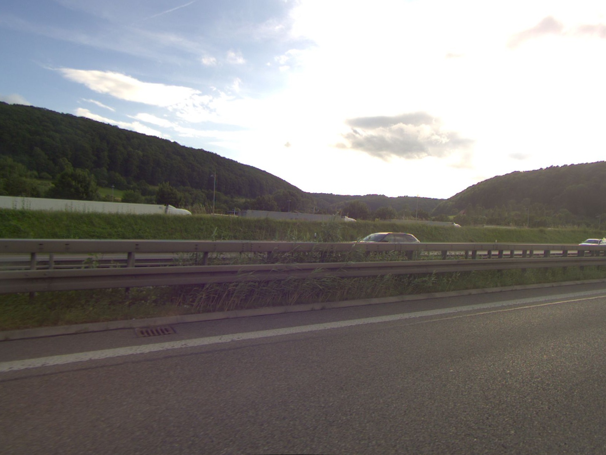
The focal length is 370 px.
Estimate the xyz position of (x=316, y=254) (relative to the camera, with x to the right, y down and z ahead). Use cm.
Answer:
(31, 58, 849)

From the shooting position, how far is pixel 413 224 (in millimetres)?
41329

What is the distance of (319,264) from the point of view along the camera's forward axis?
25.6 feet

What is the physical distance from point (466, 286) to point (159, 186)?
7064cm

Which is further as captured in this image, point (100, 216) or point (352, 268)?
point (100, 216)

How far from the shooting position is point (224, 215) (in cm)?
3008

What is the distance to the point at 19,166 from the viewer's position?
187 feet

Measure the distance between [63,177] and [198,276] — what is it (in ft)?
216

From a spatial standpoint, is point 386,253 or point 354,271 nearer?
point 354,271

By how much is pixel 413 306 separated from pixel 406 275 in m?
1.67

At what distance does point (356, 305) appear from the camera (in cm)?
749

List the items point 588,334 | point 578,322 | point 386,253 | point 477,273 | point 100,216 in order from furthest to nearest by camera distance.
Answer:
point 100,216
point 477,273
point 386,253
point 578,322
point 588,334

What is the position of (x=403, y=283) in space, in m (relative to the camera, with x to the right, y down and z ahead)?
(2.44, 1.31, 9.09)

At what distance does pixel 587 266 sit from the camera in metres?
14.4

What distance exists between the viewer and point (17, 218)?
2226cm

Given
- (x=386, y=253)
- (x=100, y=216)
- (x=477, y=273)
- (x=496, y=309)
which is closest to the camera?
(x=496, y=309)

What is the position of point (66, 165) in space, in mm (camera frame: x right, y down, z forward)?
(-39050, -9823, 60867)

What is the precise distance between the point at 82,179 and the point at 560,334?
71.7 m

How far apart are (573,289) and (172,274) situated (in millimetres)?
10545

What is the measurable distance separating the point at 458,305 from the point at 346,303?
2.33 meters

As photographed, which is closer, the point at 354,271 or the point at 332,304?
the point at 332,304

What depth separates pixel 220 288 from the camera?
6935 millimetres

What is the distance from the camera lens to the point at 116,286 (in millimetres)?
6346
